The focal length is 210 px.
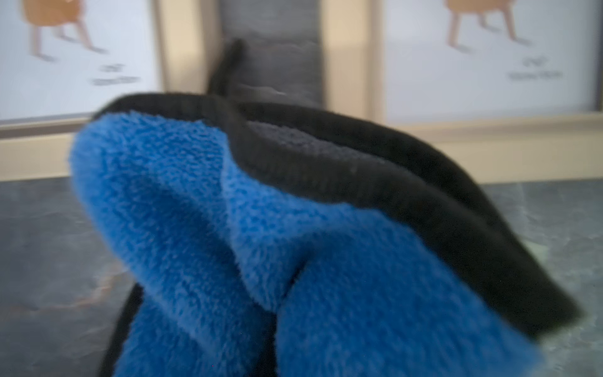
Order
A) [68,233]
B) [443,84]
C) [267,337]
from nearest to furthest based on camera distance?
[267,337]
[443,84]
[68,233]

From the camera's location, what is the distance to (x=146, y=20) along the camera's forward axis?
0.304 feet

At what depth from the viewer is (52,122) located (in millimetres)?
100

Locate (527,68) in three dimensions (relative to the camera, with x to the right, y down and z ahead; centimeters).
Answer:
(10.1, -4.9, 9.4)

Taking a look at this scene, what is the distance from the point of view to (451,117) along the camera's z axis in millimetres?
96

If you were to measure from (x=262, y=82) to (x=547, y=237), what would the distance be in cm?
16.0

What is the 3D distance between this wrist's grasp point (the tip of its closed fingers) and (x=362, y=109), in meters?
0.087

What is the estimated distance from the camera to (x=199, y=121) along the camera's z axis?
0.208 feet

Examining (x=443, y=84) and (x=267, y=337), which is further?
(x=443, y=84)

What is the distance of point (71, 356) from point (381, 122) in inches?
8.61

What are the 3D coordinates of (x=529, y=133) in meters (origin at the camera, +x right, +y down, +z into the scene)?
(0.105, -0.023, 0.097)

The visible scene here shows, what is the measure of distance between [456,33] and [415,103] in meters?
0.031

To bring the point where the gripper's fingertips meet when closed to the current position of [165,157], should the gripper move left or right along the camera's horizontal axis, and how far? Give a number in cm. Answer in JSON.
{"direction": "left", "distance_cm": 4.5}

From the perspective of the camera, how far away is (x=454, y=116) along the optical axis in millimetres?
96

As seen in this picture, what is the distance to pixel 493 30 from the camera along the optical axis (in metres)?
0.092

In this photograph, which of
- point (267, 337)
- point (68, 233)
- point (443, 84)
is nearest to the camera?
point (267, 337)

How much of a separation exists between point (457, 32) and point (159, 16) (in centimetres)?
13.1

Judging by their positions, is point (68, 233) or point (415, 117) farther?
point (68, 233)

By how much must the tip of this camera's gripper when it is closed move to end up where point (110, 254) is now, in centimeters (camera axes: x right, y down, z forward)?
(-11.2, -1.5, 2.4)

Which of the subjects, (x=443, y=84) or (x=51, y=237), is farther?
(x=51, y=237)

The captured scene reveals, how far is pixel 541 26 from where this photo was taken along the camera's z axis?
9.2 cm

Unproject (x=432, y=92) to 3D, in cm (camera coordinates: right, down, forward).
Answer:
(5.9, -3.9, 9.5)

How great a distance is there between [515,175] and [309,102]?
0.103m

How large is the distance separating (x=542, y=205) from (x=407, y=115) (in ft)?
0.266

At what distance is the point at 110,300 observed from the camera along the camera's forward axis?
12.3cm

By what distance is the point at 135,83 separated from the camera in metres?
0.097

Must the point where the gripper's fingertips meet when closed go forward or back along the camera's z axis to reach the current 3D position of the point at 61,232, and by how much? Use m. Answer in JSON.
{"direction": "forward", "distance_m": 0.024}
